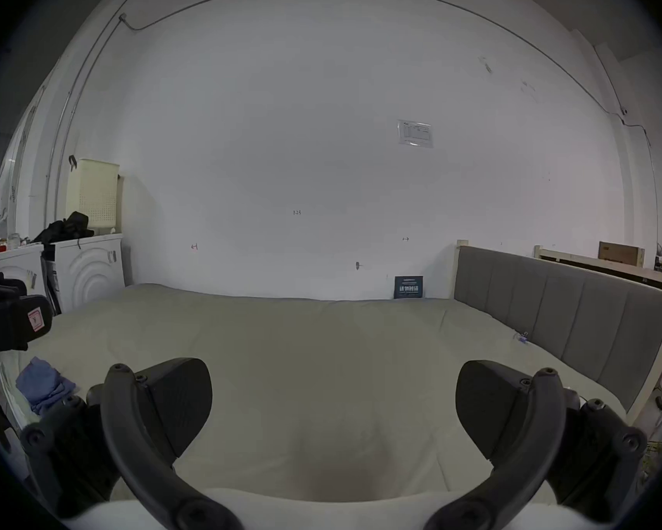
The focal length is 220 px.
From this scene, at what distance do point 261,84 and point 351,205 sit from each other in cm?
96.7

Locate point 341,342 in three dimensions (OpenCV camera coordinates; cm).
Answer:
(3.5, 26.3, 72.2)

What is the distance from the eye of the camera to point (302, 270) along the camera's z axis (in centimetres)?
122.0

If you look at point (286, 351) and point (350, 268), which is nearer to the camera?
point (286, 351)

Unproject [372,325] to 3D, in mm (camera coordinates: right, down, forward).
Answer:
(164, 244, 851)

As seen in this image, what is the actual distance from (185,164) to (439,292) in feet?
5.85

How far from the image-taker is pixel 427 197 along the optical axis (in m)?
1.17

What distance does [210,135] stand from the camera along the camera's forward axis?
3.486 ft

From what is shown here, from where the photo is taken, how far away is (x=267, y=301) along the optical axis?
1122mm

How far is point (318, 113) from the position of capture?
3.511 ft

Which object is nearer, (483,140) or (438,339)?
(438,339)

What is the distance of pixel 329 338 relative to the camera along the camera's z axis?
0.74 m

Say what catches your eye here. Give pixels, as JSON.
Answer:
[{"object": "grey headboard", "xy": [560, 317]}, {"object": "small crumpled blue cloth", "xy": [43, 385]}]

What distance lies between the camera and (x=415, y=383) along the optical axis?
49.4cm

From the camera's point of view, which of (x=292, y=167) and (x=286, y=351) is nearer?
(x=286, y=351)

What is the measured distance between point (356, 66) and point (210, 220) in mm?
1321

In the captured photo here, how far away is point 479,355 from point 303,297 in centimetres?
93.2

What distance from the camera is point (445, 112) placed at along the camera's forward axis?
3.510ft
